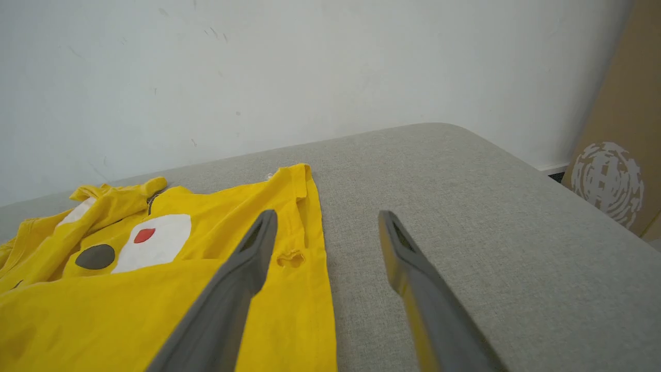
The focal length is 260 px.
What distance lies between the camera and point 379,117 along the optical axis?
626 mm

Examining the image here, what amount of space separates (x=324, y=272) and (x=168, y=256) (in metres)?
0.161

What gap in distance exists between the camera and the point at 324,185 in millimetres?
330

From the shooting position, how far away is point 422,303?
6.8cm

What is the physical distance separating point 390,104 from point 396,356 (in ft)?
1.798

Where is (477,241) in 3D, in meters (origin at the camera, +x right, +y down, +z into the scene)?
(0.136, 0.052, 0.232)

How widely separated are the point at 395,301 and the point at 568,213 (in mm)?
213

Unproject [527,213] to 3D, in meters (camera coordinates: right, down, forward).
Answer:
(0.203, 0.030, 0.255)

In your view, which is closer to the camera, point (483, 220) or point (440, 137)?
point (483, 220)

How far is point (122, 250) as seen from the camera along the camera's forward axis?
27.0cm

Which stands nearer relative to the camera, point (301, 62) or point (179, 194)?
point (179, 194)

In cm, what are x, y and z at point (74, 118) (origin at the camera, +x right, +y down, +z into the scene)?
(-56.8, -14.7, 54.5)

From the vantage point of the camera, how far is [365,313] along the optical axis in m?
0.193

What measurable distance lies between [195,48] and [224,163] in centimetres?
25.9

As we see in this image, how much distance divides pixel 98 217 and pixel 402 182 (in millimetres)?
371

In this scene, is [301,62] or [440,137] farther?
[301,62]

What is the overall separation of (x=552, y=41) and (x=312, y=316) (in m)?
0.789

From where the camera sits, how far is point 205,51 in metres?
0.510

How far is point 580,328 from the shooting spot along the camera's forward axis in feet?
0.548

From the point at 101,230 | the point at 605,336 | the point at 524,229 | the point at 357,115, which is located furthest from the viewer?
the point at 357,115

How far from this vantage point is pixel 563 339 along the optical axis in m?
0.164

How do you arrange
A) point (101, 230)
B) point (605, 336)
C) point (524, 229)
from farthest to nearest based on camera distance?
point (101, 230), point (524, 229), point (605, 336)

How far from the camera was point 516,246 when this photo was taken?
8.79 inches
